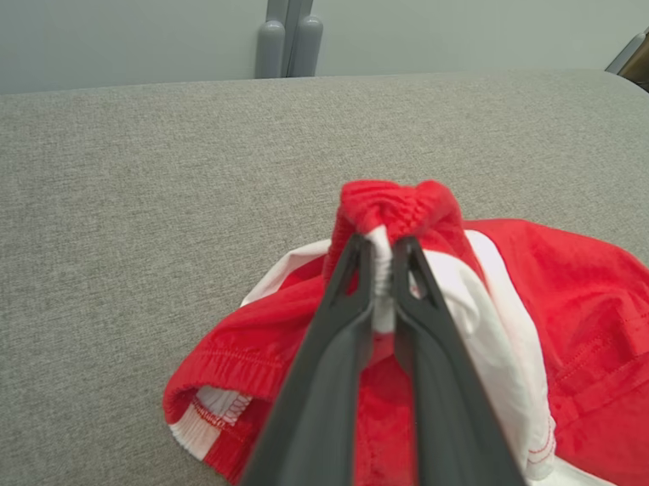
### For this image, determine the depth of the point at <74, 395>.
16.7 cm

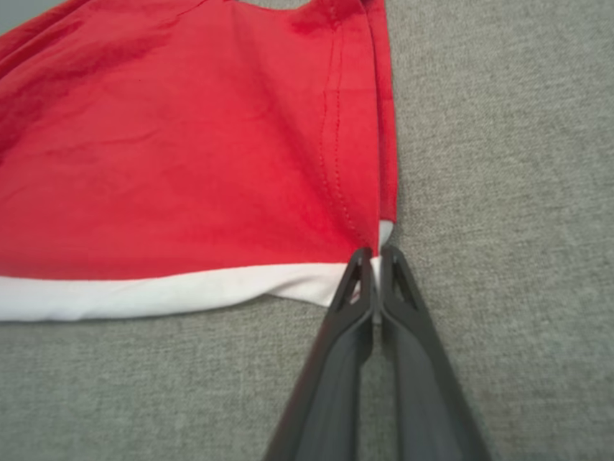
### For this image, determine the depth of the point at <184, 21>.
19.4 cm

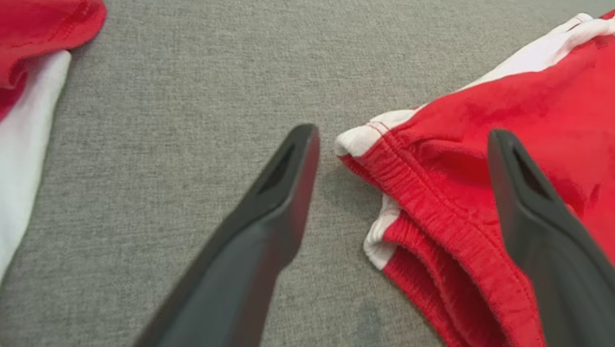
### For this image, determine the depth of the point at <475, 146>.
15.3 cm

